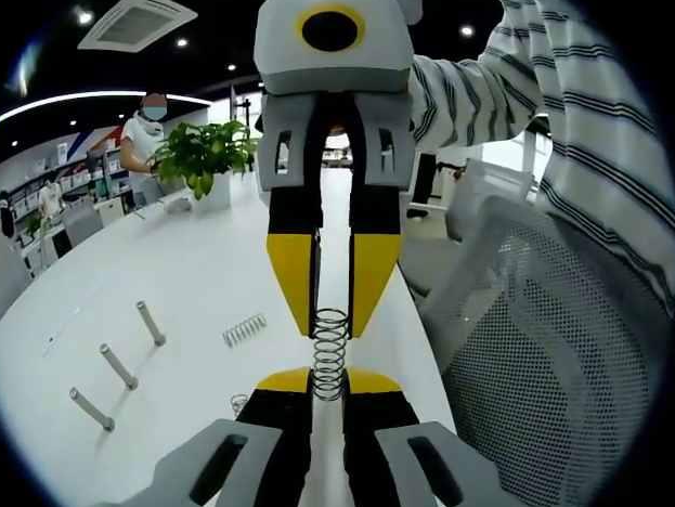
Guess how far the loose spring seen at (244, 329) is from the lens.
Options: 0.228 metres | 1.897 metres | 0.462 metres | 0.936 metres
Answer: 0.228 metres
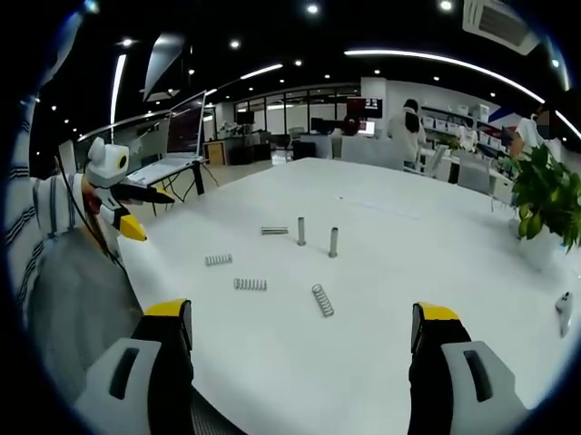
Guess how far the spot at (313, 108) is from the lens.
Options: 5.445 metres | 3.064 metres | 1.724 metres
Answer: 5.445 metres
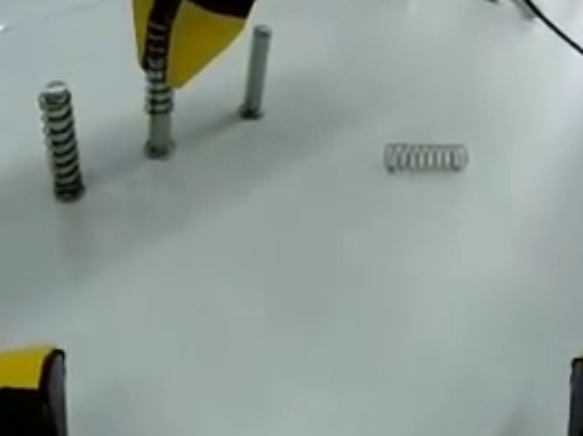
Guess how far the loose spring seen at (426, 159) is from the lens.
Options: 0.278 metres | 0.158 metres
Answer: 0.278 metres
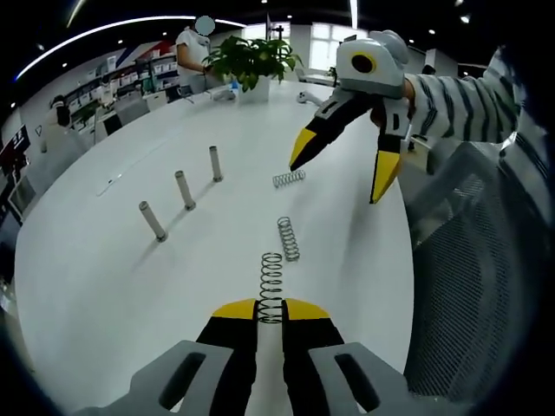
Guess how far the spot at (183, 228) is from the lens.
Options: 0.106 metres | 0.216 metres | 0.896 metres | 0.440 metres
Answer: 0.216 metres
